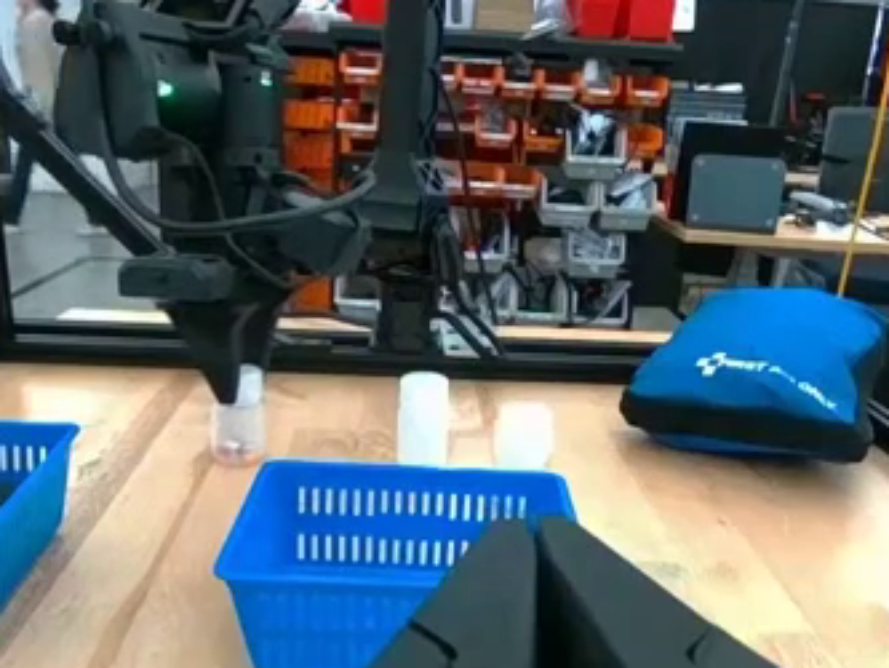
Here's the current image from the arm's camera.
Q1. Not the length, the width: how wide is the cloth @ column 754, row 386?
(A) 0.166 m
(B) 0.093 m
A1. A

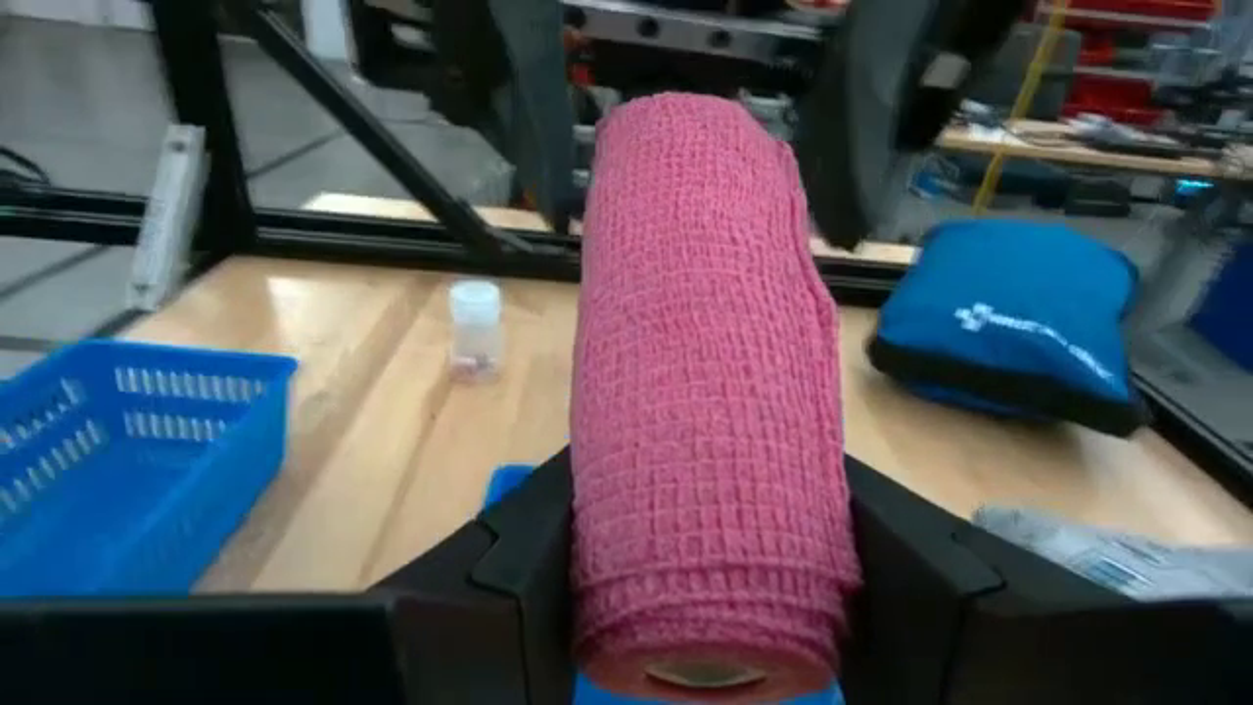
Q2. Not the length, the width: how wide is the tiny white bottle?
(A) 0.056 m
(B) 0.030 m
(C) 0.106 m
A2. B

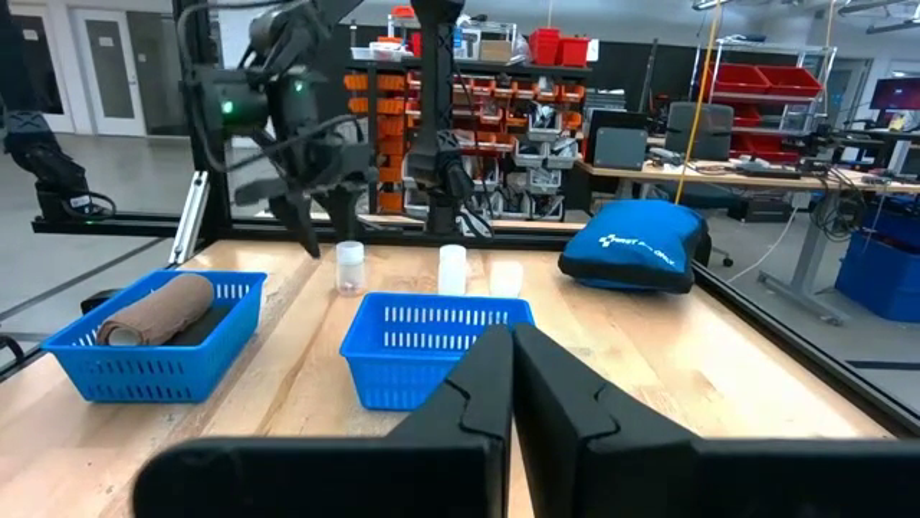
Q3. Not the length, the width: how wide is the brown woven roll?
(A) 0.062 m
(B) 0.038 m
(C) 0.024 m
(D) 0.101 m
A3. B

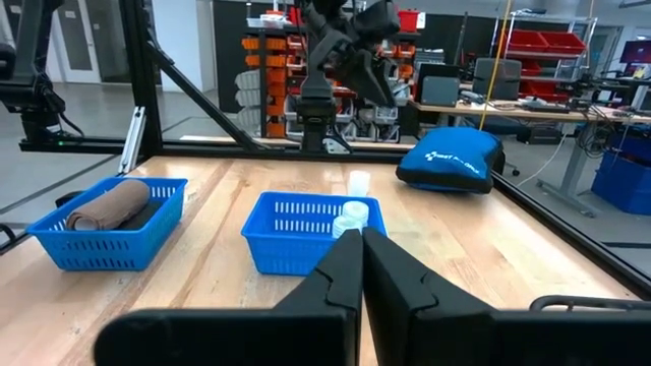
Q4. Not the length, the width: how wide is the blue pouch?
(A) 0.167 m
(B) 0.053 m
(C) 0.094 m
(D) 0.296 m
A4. A

